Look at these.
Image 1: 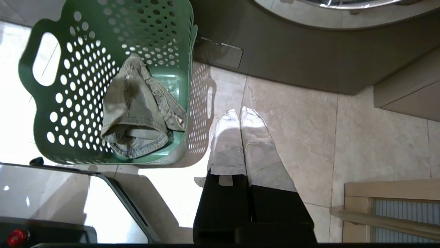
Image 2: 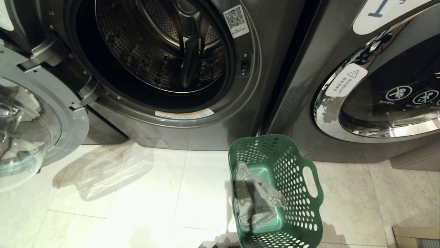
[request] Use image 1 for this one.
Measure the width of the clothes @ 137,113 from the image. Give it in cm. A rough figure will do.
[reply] Something like 21 cm.
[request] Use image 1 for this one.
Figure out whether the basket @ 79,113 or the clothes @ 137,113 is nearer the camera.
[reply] The basket, I think.
